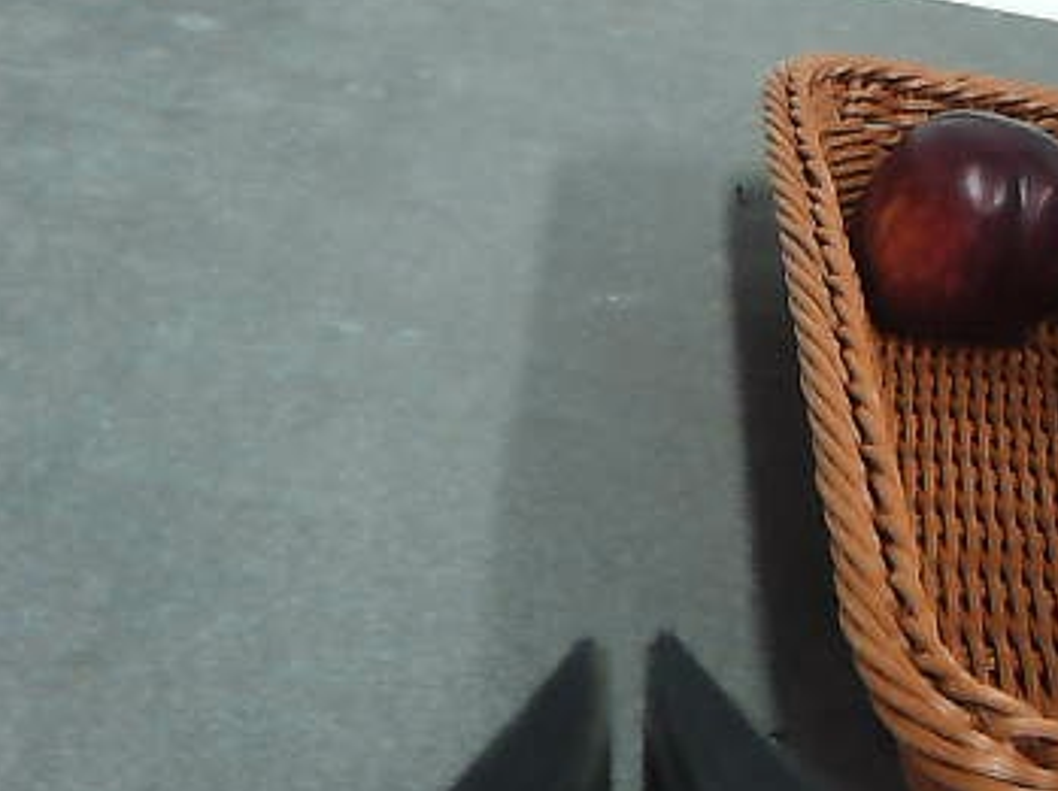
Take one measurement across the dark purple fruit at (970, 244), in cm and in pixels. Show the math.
True size: about 6.2 cm
Edges: (970, 113), (970, 337)
Apparent size = 337 - 113 = 224 px
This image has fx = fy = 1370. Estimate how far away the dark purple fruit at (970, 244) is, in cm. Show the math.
Depth = focal length * true size / apparent size = 1370 * 6.2 / 224 = 37.9 cm
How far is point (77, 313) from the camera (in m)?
0.349
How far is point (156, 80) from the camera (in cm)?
47.0
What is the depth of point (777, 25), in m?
0.638
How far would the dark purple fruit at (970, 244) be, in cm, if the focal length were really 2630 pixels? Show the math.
Depth = focal length * true size / apparent size = 2630 * 6.2 / 224 = 72.8 cm
